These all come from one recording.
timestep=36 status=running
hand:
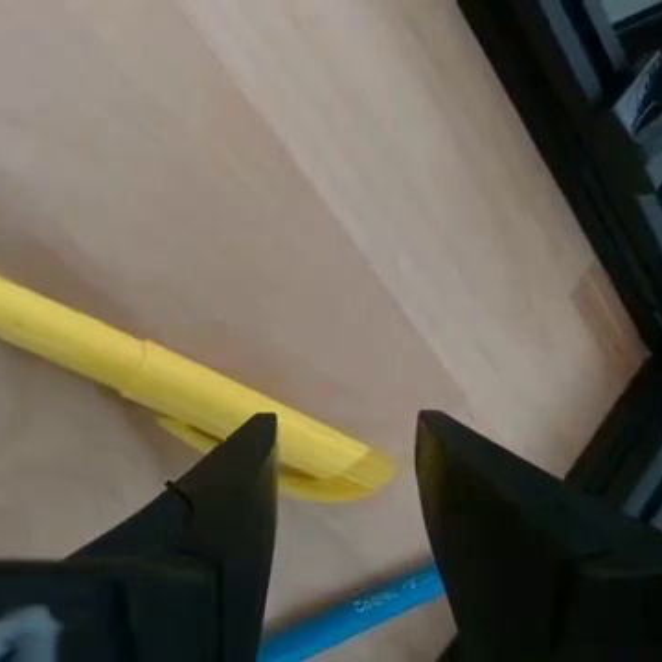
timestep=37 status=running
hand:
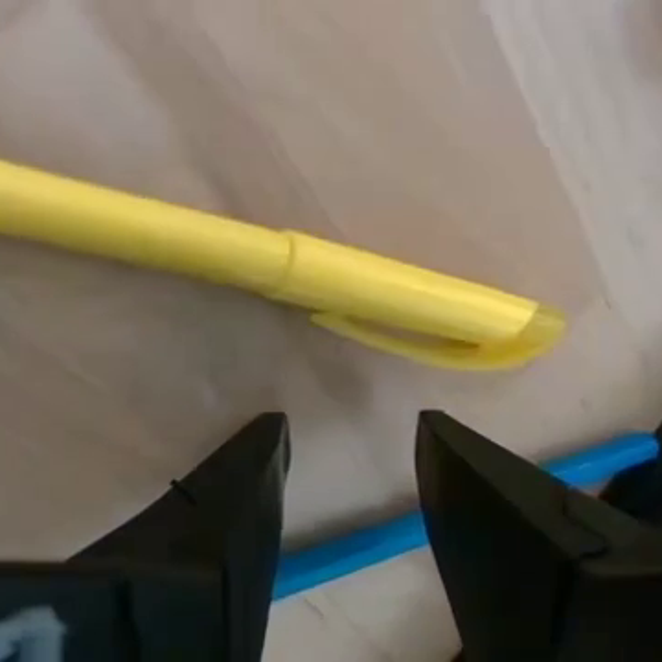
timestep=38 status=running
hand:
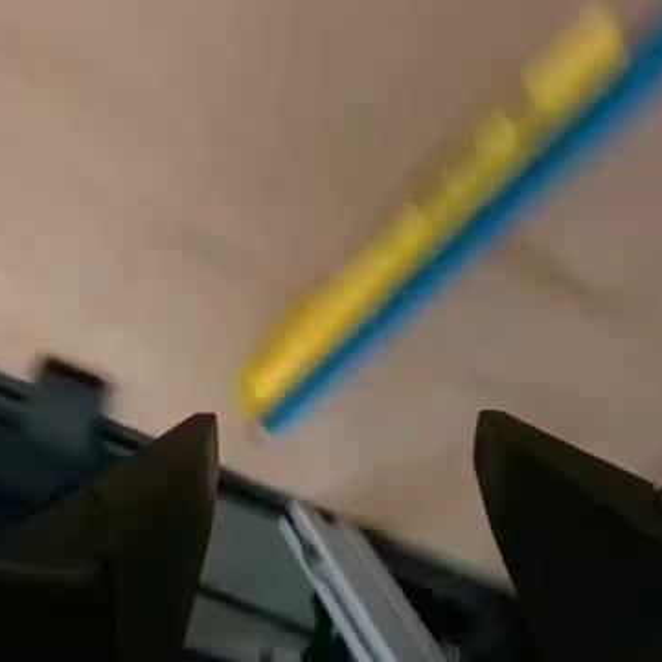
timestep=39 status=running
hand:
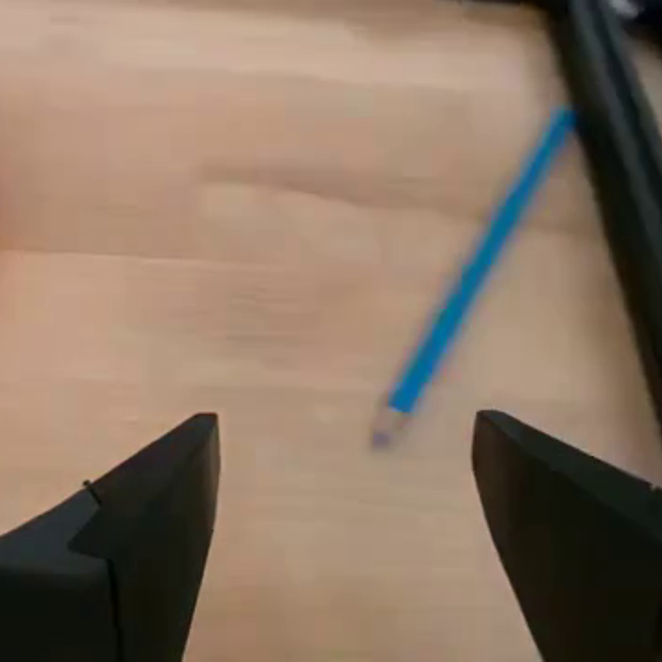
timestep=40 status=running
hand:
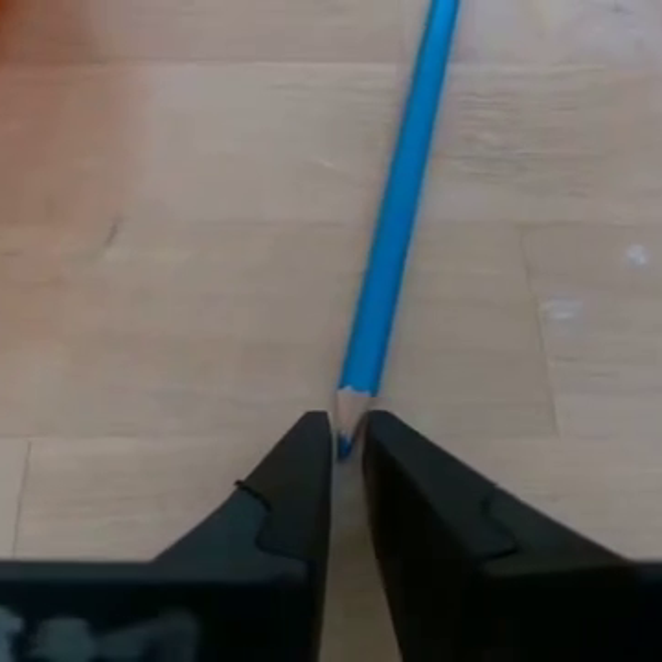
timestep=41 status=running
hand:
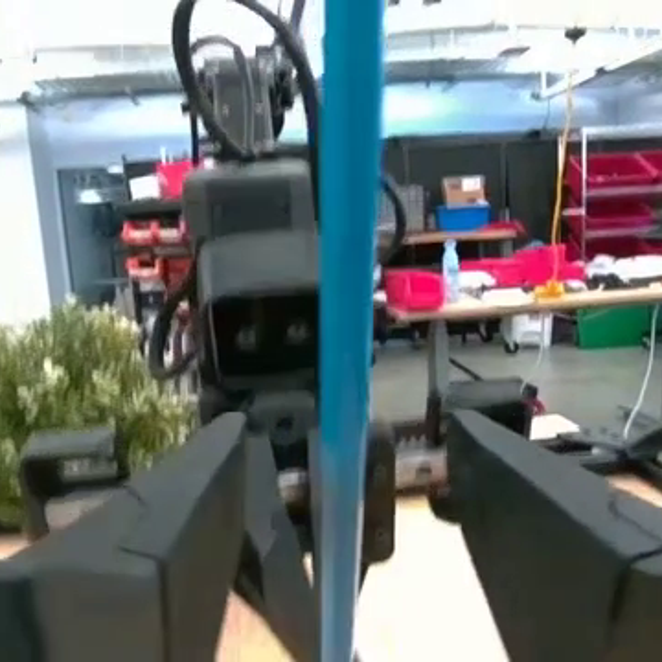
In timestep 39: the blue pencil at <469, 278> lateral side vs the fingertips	right
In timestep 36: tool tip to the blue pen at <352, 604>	6 centimetres
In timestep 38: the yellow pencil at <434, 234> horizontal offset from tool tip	3 centimetres to the right
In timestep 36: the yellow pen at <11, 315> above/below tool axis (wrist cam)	2 centimetres up
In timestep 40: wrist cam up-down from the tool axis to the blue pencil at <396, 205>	4 centimetres up
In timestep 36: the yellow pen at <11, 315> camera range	10 centimetres
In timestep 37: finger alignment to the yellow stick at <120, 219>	3 centimetres to the left, 4 centimetres up
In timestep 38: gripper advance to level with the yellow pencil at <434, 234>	6 centimetres
